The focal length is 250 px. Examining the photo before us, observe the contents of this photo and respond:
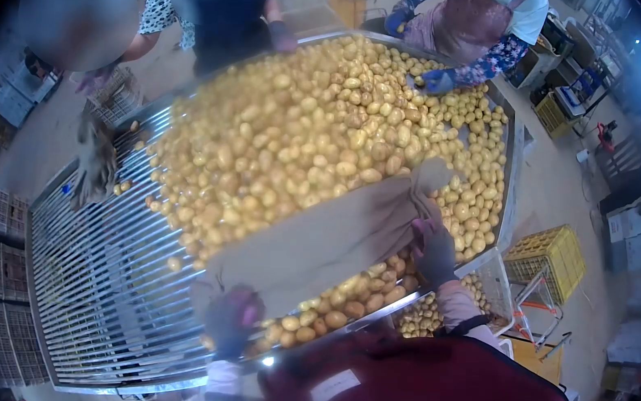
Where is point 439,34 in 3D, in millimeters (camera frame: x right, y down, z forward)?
(480, -686, 774)

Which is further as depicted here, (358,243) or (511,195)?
(511,195)

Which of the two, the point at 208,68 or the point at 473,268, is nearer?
the point at 473,268

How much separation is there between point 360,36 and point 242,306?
3.139ft

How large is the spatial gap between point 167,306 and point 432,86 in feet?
3.60

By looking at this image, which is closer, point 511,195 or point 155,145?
point 511,195

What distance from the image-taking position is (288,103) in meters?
0.61

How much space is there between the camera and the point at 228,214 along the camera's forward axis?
0.56 meters

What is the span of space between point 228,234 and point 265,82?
415mm

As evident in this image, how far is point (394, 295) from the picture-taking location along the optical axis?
1.806 ft

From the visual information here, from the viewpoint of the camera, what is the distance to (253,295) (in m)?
0.52

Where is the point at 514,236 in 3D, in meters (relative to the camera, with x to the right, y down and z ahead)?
(1.268, 0.224, 1.256)

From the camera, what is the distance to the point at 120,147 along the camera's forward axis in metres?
0.76

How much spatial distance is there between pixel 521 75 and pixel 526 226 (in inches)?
54.44

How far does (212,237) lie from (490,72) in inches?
37.08

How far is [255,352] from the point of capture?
1.685ft

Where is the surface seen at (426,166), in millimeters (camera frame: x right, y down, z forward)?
(259, -86, 572)

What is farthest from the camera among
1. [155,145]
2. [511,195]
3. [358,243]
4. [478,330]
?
[155,145]

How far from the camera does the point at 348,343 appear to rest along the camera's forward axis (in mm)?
445

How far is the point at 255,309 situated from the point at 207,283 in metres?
0.15

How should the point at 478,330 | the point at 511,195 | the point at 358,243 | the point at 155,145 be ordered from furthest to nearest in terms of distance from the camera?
the point at 155,145
the point at 511,195
the point at 358,243
the point at 478,330

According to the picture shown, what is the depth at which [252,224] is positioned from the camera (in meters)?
0.54

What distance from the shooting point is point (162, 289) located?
22.65 inches
